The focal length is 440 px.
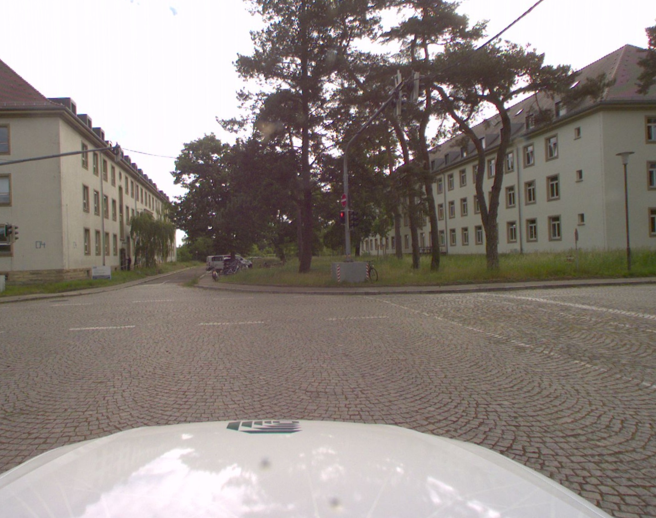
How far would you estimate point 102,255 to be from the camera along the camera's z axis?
37275mm

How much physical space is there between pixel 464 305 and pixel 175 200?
31.1 m

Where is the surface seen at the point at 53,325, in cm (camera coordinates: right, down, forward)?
(-669, 160, 985)

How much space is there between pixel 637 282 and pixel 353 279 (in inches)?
431

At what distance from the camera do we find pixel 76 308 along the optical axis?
524 inches

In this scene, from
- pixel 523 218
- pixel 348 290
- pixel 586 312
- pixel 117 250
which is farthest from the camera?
pixel 523 218

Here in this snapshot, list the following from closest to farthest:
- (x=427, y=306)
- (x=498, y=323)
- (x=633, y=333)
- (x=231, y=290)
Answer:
(x=633, y=333) → (x=498, y=323) → (x=427, y=306) → (x=231, y=290)

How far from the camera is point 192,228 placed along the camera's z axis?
1464 inches

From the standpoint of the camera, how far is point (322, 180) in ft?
86.6

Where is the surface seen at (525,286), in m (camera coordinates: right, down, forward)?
(7.42, 1.06, 18.68)

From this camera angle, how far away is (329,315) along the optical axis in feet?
37.0

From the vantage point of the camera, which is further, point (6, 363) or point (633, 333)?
point (633, 333)

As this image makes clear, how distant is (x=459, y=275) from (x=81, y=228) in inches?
1082

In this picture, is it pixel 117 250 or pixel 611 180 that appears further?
pixel 117 250

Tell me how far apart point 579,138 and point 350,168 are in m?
23.4

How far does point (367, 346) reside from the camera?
7.54 m

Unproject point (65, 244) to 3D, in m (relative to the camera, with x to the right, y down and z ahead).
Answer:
(-18.50, -1.00, 28.58)

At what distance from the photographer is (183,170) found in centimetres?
3715

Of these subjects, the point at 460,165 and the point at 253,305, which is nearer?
the point at 253,305

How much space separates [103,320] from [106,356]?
4352 mm

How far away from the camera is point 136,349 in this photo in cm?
711

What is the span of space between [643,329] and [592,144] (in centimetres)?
3387

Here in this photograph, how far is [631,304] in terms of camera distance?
12.8 m
